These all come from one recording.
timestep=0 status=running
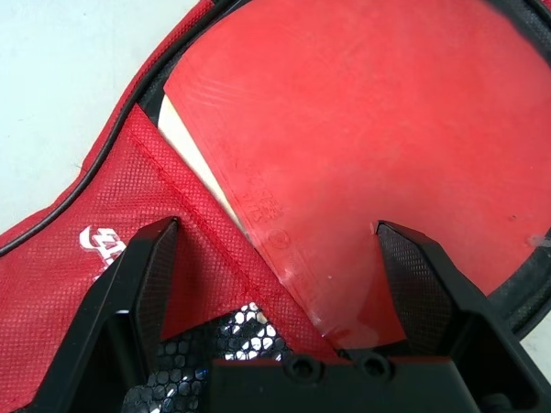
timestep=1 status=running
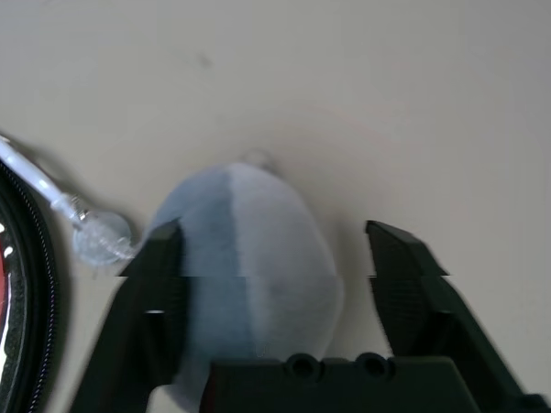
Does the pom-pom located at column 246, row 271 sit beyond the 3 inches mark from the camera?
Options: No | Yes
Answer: Yes
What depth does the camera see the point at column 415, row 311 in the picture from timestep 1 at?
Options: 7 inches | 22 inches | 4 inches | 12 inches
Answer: 4 inches
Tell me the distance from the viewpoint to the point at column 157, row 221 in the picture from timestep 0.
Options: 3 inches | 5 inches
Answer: 5 inches
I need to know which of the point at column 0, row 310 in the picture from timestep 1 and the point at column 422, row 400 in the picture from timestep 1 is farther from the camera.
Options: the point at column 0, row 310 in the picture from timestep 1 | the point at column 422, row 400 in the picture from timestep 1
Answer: the point at column 0, row 310 in the picture from timestep 1
